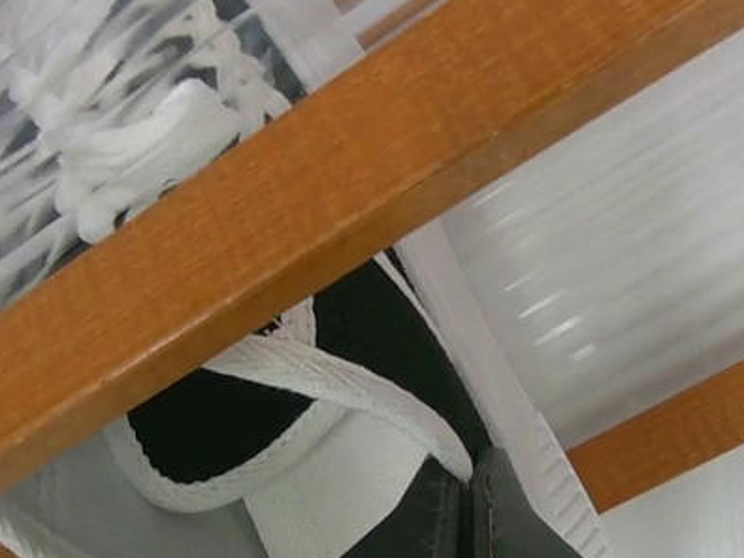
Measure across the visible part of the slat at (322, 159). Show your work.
Actual size ≈ 2.0 cm
Edge pixels: (292, 109), (379, 250)
Size in pixels = √((379 - 292)² + (250 - 109)²) = 166 px
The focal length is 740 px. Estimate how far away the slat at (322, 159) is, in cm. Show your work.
Depth = focal length · actual size / size in pixels = 740 · 2.0 / 166 = 8.9 cm
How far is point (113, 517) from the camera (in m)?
0.148
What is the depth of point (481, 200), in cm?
24.2
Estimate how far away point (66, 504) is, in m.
0.141
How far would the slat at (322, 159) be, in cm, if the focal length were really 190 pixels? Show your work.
Depth = focal length · actual size / size in pixels = 190 · 2.0 / 166 = 2.3 cm
